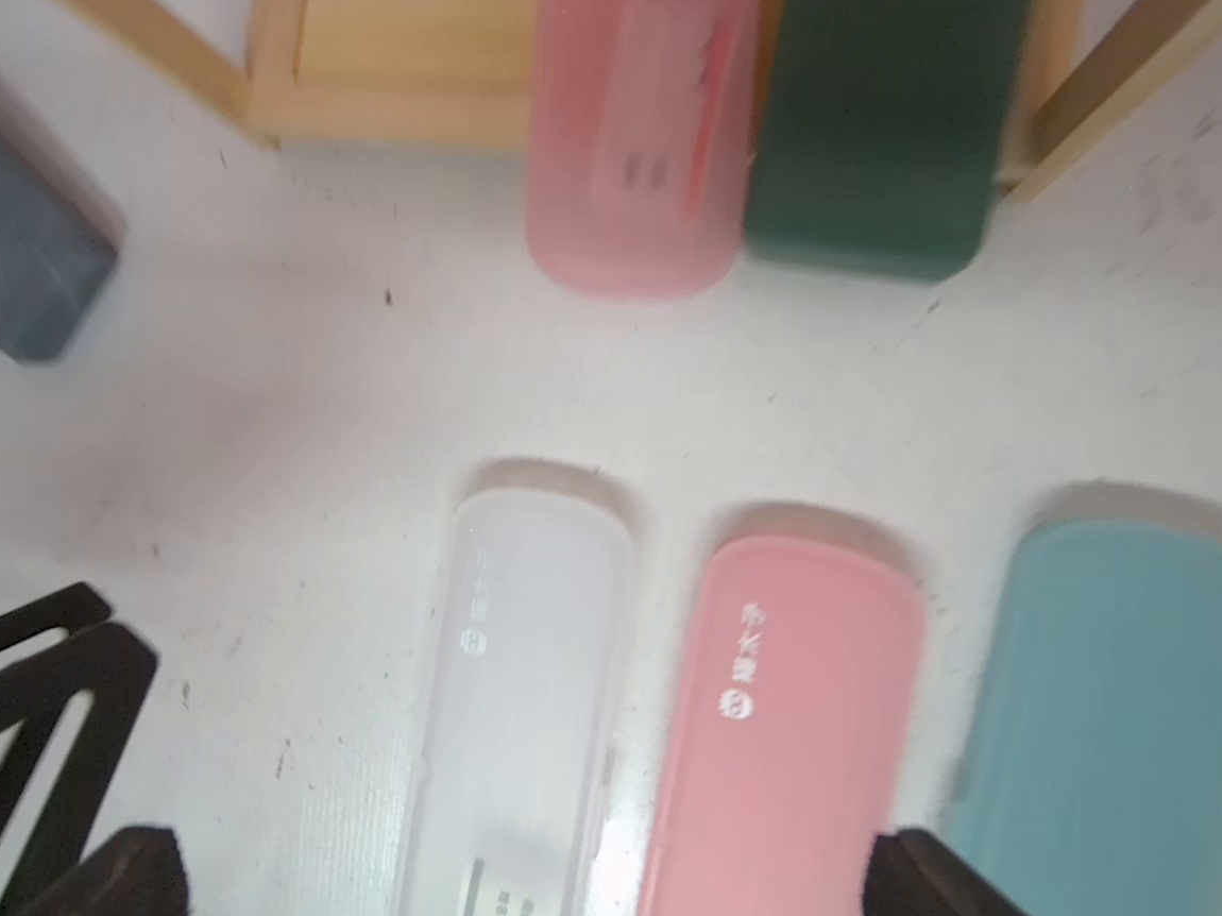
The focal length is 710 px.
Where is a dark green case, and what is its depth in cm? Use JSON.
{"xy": [887, 49], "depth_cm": 21.4}
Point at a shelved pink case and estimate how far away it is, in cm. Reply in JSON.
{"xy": [637, 70], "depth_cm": 24.1}
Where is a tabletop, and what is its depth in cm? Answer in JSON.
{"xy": [268, 404], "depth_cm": 32.4}
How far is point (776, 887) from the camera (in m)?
0.252
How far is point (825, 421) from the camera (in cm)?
26.4
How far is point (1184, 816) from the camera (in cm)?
22.0
